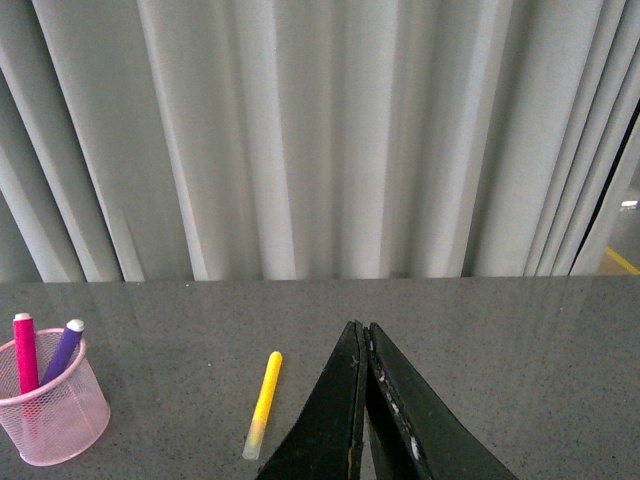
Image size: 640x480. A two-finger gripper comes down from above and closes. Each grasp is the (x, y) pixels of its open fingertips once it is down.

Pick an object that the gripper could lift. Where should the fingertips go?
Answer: [[250, 398], [282, 401]]

